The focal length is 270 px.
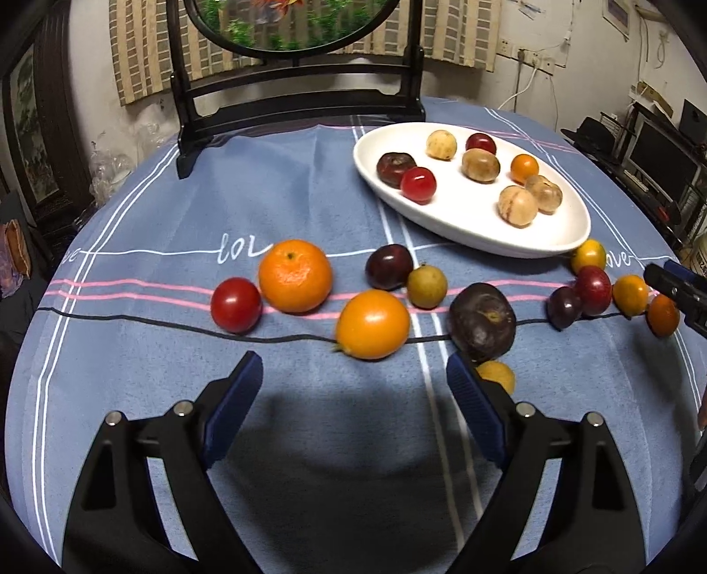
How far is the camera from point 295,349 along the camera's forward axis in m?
0.146

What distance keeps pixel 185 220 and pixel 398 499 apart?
0.902ft

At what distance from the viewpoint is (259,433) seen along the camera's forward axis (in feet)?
0.377

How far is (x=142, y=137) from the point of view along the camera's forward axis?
78.7 cm

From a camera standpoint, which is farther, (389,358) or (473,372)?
(389,358)

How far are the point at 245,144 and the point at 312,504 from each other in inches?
15.62

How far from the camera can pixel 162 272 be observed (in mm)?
177

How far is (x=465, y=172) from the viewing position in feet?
0.867

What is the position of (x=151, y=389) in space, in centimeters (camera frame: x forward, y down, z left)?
(11.9, 6.5, 12.0)

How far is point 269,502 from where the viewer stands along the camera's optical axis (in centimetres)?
9.2

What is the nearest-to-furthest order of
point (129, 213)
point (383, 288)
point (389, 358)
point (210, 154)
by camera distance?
point (389, 358) → point (383, 288) → point (129, 213) → point (210, 154)

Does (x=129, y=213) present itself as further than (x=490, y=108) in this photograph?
No

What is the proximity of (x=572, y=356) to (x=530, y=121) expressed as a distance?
61.2 cm

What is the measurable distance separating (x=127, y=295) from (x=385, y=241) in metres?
0.208

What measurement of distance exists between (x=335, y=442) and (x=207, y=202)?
0.240 metres

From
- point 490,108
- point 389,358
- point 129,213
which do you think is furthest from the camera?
point 490,108

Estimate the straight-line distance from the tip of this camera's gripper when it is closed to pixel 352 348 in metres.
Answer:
0.002

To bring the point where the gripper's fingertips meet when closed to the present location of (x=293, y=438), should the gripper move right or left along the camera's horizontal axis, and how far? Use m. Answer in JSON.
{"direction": "left", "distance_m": 0.029}

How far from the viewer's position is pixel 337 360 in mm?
142

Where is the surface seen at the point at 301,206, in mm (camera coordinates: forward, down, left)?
(224, -63, 44)

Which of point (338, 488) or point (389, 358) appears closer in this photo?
point (338, 488)

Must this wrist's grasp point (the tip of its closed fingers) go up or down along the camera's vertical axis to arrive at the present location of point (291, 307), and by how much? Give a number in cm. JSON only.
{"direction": "up", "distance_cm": 1.9}

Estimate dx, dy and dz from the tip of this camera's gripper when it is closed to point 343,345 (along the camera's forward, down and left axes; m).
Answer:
(0.004, -0.002, 0.005)

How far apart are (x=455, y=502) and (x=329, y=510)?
0.198 feet

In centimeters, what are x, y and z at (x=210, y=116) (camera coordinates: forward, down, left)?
(31.1, -24.5, 21.2)

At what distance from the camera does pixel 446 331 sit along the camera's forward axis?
15.6 cm

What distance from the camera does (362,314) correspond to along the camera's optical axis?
132mm
